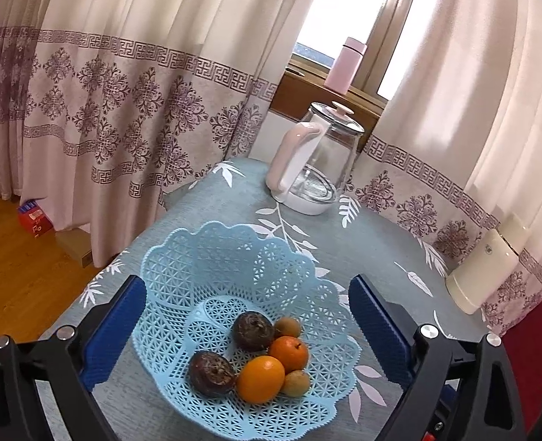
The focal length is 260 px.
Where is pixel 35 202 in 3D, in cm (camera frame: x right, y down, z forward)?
(-112.6, -7.1, 87.6)

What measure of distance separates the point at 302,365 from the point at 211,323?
9.6 cm

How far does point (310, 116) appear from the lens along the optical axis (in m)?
0.43

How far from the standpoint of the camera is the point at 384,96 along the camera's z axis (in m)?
0.69

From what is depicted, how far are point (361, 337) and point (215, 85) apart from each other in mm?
604

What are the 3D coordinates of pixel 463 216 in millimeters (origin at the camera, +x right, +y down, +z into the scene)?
(601, -4, 649)

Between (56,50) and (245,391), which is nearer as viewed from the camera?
(245,391)

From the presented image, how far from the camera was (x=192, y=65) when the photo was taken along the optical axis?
558mm

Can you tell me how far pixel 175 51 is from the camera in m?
0.52

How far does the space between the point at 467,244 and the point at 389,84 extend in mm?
552

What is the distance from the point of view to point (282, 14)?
1.591 ft

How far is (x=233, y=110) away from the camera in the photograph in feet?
1.94

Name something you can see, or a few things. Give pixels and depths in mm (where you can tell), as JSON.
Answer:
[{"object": "cream flask", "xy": [481, 267]}, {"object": "pink handle", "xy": [290, 151], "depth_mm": 393}, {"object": "light blue lattice basket", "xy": [231, 267], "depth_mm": 280}]

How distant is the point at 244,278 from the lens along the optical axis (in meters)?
0.29

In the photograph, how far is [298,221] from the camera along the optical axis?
0.46 meters

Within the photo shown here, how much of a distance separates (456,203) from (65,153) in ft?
4.30

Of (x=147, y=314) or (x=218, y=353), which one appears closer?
(x=147, y=314)

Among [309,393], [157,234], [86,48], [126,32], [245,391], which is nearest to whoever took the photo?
[245,391]
